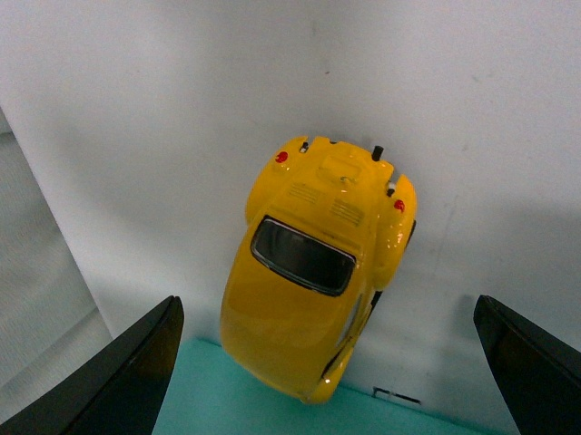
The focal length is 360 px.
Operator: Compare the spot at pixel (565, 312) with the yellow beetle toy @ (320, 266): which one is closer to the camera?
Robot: The yellow beetle toy @ (320, 266)
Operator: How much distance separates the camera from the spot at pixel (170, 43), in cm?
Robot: 10.7 cm
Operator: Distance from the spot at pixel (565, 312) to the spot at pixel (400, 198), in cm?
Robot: 6.1 cm
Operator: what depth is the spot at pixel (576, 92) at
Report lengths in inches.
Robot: 3.0 in
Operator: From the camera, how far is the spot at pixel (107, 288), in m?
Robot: 0.202 m
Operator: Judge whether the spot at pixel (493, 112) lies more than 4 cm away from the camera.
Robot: Yes
